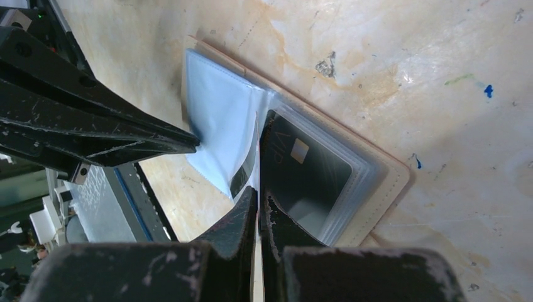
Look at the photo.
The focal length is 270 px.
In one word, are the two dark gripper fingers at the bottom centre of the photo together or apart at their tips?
Together
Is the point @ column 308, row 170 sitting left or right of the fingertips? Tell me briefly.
Going by the photo, right.
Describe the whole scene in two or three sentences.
A close view from above shows a pale, marked surface with a tan, round-cornered board lying at an angle. On the board are a light blue-white sheet or flap and a dark rectangular panel with a clear-looking edge. Dark gripper fingers reach in from the bottom, another black mechanical arm comes in from the left, and some background clutter is visible at the left edge.
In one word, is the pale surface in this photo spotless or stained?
Stained
